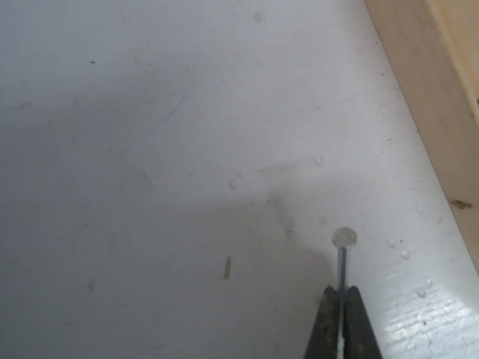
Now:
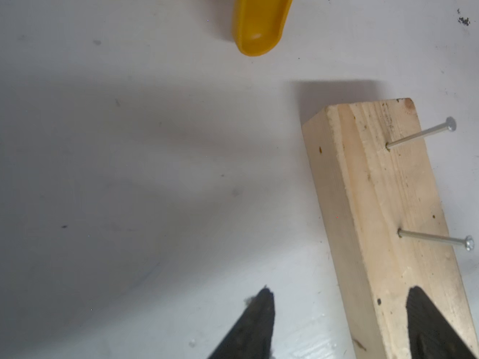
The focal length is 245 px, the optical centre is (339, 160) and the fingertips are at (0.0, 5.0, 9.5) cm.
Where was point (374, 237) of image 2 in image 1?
[460, 4]
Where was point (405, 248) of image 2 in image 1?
out of view
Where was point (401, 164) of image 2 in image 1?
out of view
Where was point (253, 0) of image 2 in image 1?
out of view
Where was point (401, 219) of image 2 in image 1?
out of view
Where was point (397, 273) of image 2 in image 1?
out of view
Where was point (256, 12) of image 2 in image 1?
out of view
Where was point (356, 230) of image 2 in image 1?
out of view
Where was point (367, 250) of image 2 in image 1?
[449, 24]
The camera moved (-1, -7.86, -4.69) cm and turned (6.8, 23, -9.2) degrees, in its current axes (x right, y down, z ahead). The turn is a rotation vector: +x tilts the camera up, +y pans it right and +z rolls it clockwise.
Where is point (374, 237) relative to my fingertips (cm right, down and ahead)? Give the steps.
In image 1: (460, 4)
Lens distortion: small
With the camera's turn undone = (460, 4) rotated by (-6.8, -23, 9.2) degrees = (367, 67)
Shift in y = 67 - 237 = -170 px
Pixels from centre = 67 - 160 = -93 px
Depth = (focal length * move down - pixels from centre * move ahead) / shift = (245 * (-7.86) - (-93) * (-4.69)) / (-170) = (-1925.7 - 436.17) / (-170) = -2361.87 / (-170) = 13.9 cm
Right of the camera ≈ 2.0 cm
Down from the camera ≈ 4.1 cm
Offset = (right, down, depth) - fingertips = (2.0, 4.1, 13.9) - (0.0, 5.0, 9.5) = (2.0, -0.9, 4.4) cm
Would the fingertips close on that exact spot? no
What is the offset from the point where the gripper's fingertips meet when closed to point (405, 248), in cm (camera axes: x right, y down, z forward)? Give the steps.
In image 1: out of view, so can't triangulate
Depth ≈ 15.7 cm
Right of the camera ≈ 4.3 cm
Down from the camera ≈ 5.3 cm
Offset = (right, down, depth) - fingertips = (4.3, 5.3, 15.7) - (0.0, 5.0, 9.5) = (4.3, 0.3, 6.2) cm
Would the fingertips close on that exact spot? no
